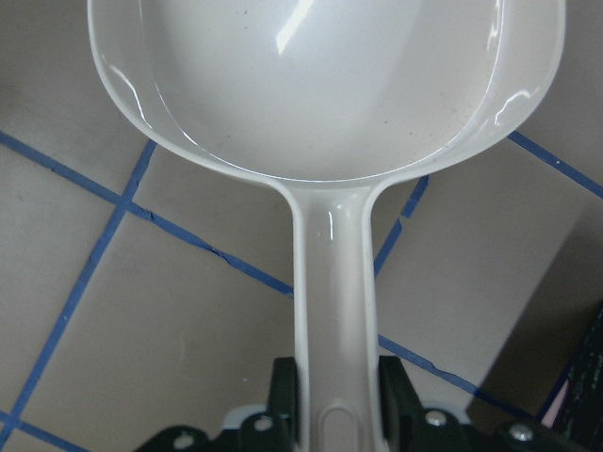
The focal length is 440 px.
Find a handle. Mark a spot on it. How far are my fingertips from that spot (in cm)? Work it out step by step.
Where the fingertips would meet: pixel (335, 383), depth ~ 16.0 cm
Handle: pixel (335, 315), depth ~ 16.0 cm
Ahead = object depth - fingertip depth = 16.0 - 16.0 = 0.0 cm
Right of the fingertips ~ 0.0 cm
Down from the fingertips ~ -2.5 cm
Distance = sqrt(ahead**2 + right**2 + down**2) = sqrt(0.0**2 + 0.0**2 + (-2.5)**2) = 2.5 cm
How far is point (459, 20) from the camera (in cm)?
23.7
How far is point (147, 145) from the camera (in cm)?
38.4
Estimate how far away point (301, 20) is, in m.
0.240
